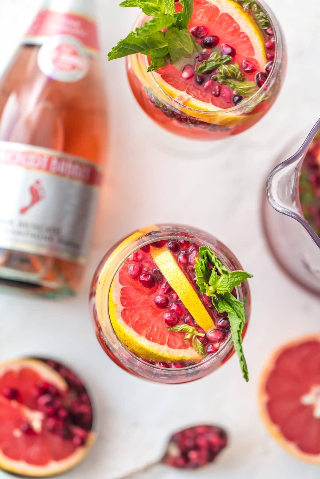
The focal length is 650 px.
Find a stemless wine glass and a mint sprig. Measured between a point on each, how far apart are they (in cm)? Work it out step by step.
Stemless wine glass: at (104, 304), depth ≈ 39.8 cm
Mint sprig: at (223, 295), depth ≈ 38.8 cm
Gap in the image plane ≈ 7.2 cm
Depth gap = 39.8 - 38.8 = 1.0 cm
Straight-line distance = √(gap in the image plane² + depth gap²) = √(7.2² + 1.0²) = 7.3 cm
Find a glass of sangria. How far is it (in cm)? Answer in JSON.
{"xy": [169, 304], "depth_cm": 39.0}
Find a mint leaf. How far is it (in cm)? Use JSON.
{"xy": [235, 325], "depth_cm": 36.8}
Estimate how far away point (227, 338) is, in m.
0.390
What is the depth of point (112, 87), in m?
0.520
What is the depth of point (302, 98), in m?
0.524
